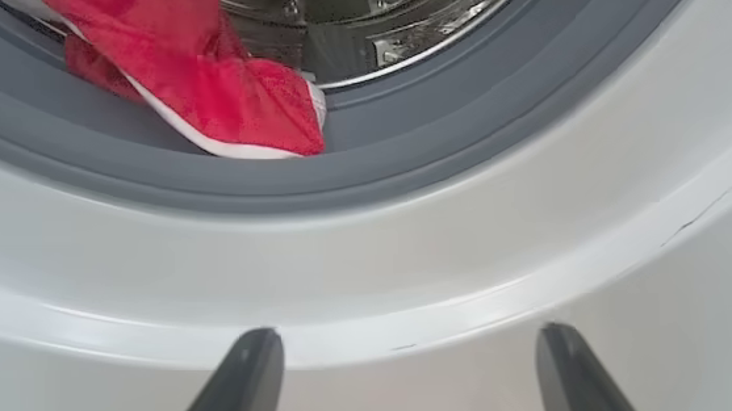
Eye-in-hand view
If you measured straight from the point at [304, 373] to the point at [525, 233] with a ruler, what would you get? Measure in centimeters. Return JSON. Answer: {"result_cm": 13.0}
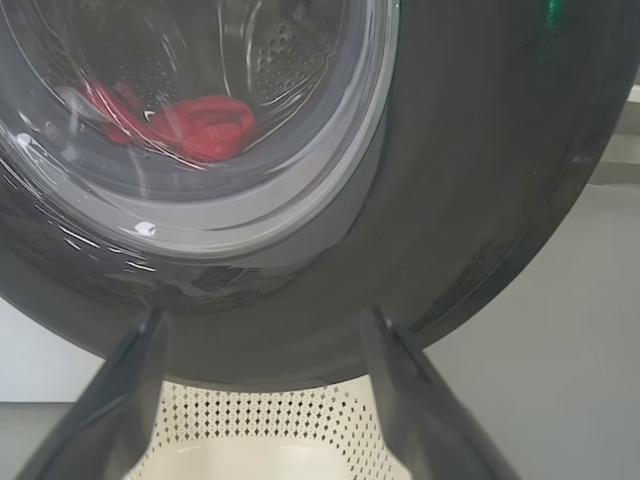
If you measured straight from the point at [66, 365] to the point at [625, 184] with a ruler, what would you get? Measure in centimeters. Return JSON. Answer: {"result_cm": 140.7}
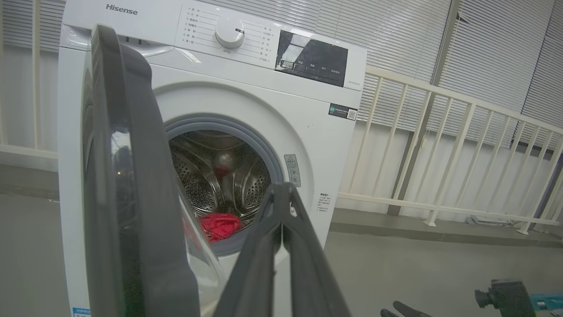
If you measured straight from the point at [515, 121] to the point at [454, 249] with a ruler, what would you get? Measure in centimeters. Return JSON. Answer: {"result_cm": 118.4}
